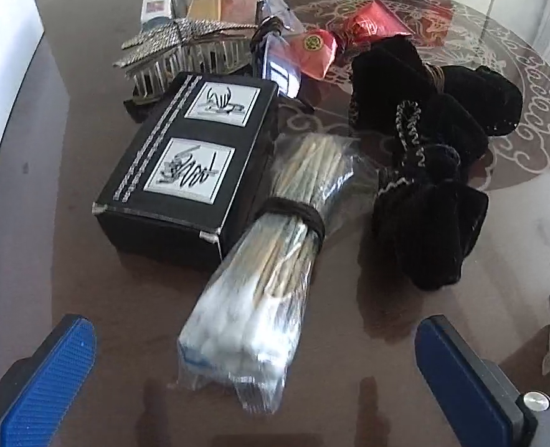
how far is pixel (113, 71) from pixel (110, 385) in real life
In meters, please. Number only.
0.234

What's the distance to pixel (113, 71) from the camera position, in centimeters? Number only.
26.6

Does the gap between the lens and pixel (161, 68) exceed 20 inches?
no

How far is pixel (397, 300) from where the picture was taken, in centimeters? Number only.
16.1

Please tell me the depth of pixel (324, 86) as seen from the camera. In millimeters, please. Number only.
249

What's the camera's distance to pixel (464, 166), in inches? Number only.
6.9

